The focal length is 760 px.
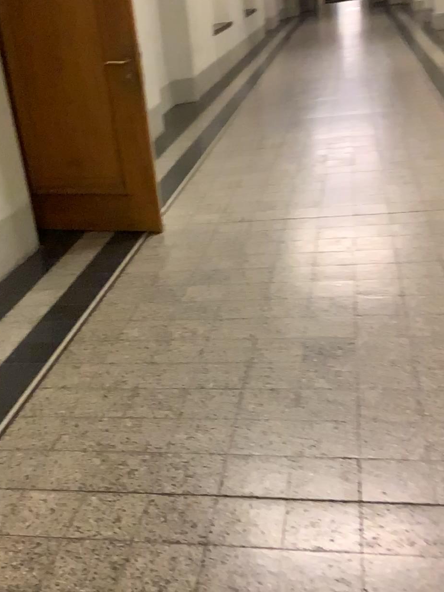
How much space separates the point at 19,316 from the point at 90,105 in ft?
4.81

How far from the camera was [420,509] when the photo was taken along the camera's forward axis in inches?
82.2

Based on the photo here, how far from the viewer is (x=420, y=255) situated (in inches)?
150

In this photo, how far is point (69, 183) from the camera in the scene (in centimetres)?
466

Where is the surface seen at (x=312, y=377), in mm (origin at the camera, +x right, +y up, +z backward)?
(329, -295, -2804)

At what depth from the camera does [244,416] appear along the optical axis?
2.60 m

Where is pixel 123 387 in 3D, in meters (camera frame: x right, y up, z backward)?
(-0.37, -0.35, -2.85)

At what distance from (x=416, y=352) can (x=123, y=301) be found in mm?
1411

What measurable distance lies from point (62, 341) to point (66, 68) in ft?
6.18

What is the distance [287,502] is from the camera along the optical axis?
7.10ft

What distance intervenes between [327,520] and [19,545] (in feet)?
2.77

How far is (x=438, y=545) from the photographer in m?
1.96

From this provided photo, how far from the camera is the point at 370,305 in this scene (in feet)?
10.9

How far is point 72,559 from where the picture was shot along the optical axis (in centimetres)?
201

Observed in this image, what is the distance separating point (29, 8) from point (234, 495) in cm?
326

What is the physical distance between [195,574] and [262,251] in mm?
2350

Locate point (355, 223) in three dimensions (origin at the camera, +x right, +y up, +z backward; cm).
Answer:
(75, 41, -433)

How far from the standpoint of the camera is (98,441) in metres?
2.53
